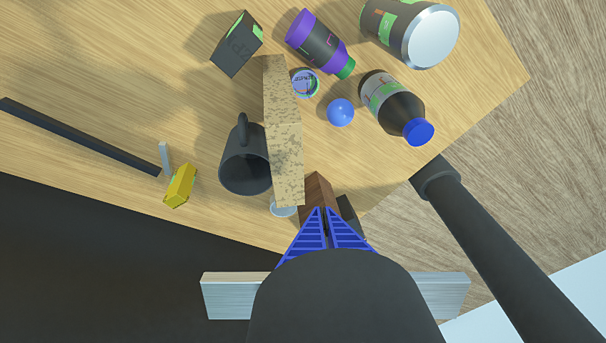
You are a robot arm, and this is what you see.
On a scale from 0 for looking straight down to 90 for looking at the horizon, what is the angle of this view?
40 degrees.
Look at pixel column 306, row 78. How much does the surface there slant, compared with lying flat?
0 degrees.
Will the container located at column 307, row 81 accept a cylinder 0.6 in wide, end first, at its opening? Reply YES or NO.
YES.
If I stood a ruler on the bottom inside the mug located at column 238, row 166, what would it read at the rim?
3.3 in.
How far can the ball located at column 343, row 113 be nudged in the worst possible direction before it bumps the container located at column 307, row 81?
1.1 in.
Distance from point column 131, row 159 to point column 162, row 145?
2.3 in.
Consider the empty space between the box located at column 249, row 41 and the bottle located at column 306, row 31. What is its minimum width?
1.1 in.
